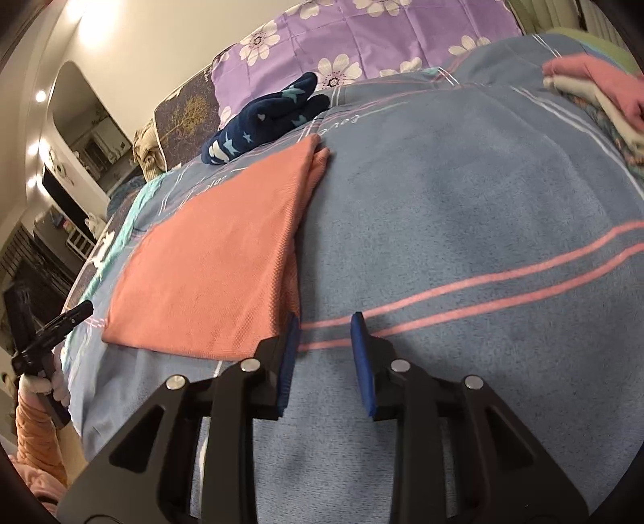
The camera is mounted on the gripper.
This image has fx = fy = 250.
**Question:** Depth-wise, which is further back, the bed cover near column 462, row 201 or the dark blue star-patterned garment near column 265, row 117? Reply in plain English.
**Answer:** Between the bed cover near column 462, row 201 and the dark blue star-patterned garment near column 265, row 117, the object deeper in the scene is the dark blue star-patterned garment.

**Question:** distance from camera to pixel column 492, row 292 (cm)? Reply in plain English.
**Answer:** Along the camera's viewing axis, pixel column 492, row 292 is 9.6 centimetres out.

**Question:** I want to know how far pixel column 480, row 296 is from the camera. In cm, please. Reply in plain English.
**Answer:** The distance between the lens and pixel column 480, row 296 is 9.8 centimetres.

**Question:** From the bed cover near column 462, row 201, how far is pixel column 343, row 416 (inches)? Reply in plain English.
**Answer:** The bed cover near column 462, row 201 and pixel column 343, row 416 sit about 5.4 inches from each other.

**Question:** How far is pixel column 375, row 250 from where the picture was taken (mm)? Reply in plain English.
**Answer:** The camera is separated from pixel column 375, row 250 by 149 millimetres.

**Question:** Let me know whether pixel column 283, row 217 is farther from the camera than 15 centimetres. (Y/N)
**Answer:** Y.

